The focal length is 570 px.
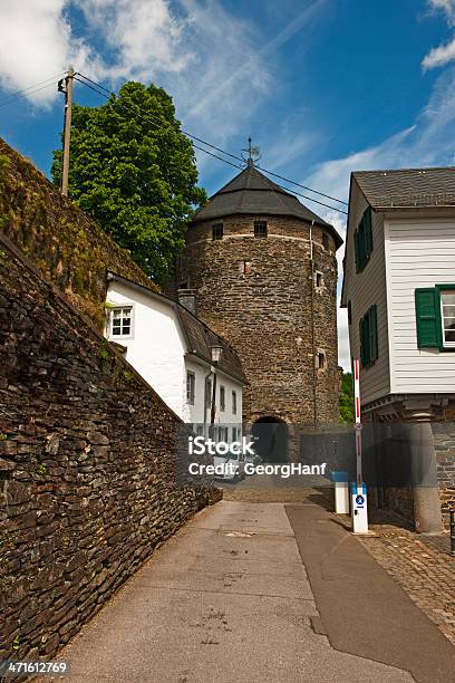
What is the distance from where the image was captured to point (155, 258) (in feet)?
83.8

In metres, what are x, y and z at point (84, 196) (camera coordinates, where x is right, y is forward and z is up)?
(-6.08, 24.17, 6.13)

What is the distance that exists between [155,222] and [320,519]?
593 inches

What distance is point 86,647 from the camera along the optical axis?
549 centimetres

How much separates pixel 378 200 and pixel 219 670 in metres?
10.7

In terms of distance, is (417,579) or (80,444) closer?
(80,444)

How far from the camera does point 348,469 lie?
789 inches

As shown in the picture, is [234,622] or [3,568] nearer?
[3,568]

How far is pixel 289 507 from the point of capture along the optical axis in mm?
16781

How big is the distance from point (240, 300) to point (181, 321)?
11.9m

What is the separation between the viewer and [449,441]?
12188 millimetres

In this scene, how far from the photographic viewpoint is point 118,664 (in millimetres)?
5105

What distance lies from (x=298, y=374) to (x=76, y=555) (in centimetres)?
2415

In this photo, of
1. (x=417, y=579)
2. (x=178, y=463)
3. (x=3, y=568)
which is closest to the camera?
(x=3, y=568)

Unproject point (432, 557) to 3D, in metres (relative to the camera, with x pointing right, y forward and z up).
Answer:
(3.53, 9.83, -3.73)

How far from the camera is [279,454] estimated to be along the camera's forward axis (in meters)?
30.1

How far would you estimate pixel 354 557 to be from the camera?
9.85m

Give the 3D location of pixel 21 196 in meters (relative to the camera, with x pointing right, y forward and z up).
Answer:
(-3.74, 10.34, 2.62)

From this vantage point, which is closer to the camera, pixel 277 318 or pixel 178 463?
pixel 178 463

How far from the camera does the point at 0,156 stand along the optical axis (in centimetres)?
960

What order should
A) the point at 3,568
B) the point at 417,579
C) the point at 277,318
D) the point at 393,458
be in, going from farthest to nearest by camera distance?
the point at 277,318 → the point at 393,458 → the point at 417,579 → the point at 3,568

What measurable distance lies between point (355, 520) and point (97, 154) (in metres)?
19.5

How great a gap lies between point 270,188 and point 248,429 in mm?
14442
